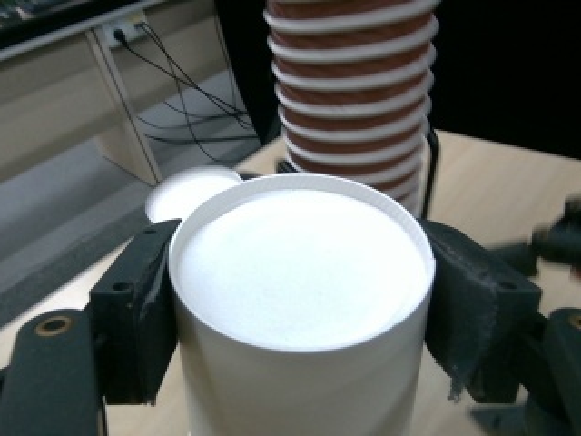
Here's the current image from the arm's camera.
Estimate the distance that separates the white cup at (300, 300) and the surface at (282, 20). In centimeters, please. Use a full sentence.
The straight-line distance between the white cup at (300, 300) and the surface at (282, 20) is 16.3 centimeters.
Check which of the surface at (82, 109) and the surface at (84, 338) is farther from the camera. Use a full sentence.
Of the surface at (82, 109) and the surface at (84, 338), the one with the larger depth is the surface at (82, 109).
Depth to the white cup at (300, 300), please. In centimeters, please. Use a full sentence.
Seen from the camera, the white cup at (300, 300) lies at a depth of 7.8 centimeters.
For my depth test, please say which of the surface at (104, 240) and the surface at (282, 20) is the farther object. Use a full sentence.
Of the pair the surface at (104, 240) and the surface at (282, 20), the one farther out is the surface at (104, 240).
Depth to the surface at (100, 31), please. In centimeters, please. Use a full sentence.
Measured from the camera, the surface at (100, 31) is 130.5 centimeters away.
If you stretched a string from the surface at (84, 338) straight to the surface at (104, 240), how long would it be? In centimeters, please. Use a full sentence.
A string stretched from the surface at (84, 338) to the surface at (104, 240) would measure 160.5 centimeters.
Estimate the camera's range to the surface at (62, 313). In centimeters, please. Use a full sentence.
The camera sees the surface at (62, 313) at a depth of 6.6 centimeters.
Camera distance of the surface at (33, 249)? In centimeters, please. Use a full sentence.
Along the camera's viewing axis, the surface at (33, 249) is 151.0 centimeters out.
